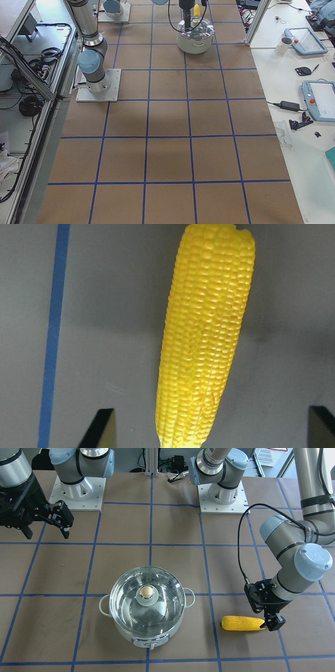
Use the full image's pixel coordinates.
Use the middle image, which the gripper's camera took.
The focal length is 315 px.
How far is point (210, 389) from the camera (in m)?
0.20
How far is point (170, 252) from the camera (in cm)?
23.4
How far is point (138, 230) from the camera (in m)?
0.23
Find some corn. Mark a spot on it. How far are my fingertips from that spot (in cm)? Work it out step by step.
Where the fingertips would meet: at (208, 414), depth: about 16.0 cm
Corn: at (206, 356), depth: about 19.7 cm
Forward = object depth - fingertip depth = 19.7 - 16.0 = 3.7 cm
Right of the fingertips: about 0.1 cm
Down from the fingertips: about -2.3 cm
Total distance = sqrt(forward^2 + right^2 + down^2) = sqrt(3.7^2 + 0.1^2 + (-2.3)^2) = 4.4 cm
